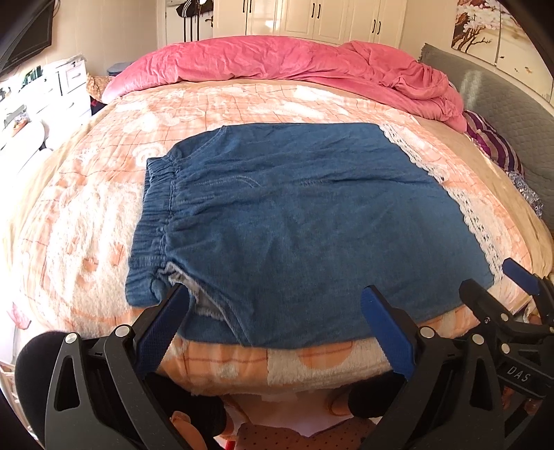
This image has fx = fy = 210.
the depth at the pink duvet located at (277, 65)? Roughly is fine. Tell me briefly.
About 658 mm.
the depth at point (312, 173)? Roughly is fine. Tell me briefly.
About 259 mm.
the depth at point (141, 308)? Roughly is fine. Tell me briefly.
About 151 mm.
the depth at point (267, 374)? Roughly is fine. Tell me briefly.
About 148 mm.
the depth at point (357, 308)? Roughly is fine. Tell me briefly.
About 166 mm.
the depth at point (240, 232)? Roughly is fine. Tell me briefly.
About 197 mm.
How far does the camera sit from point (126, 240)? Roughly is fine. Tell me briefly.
Roughly 186 mm from the viewpoint.
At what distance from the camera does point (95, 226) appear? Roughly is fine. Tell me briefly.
I'd say 191 mm.
